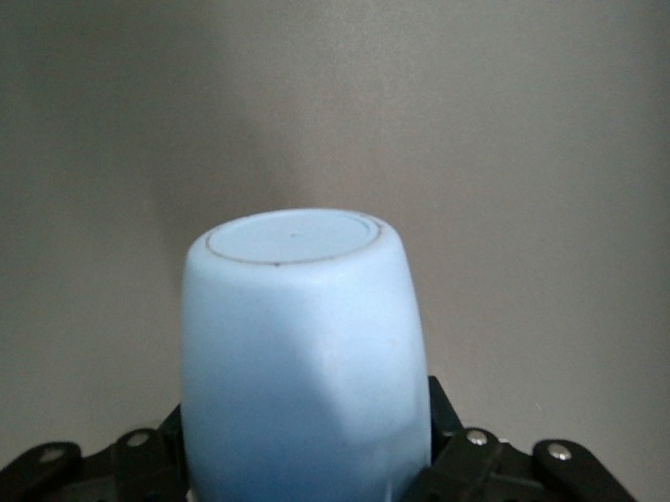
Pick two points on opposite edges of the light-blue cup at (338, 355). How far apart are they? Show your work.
Actual size ≈ 7.4 cm
Edge pixels: (182, 355), (424, 355)
Apparent size = 424 − 182 = 242 px
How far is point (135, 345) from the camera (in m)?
0.27
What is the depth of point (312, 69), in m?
0.27
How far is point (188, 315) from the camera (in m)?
0.12
